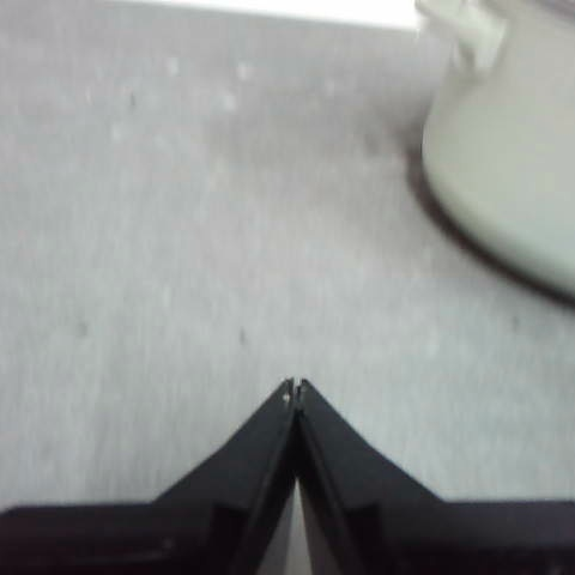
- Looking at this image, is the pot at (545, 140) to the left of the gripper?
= no
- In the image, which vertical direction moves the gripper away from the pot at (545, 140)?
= down
